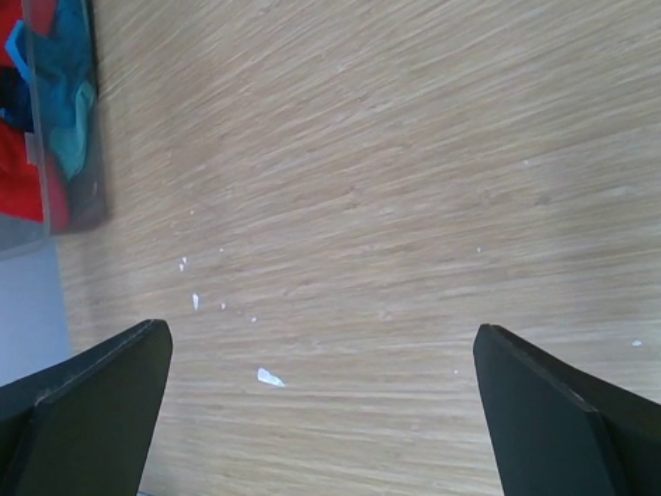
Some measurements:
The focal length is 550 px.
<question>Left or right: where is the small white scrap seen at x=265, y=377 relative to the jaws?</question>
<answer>Left</answer>
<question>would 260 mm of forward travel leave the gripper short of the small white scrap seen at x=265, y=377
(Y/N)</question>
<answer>N</answer>
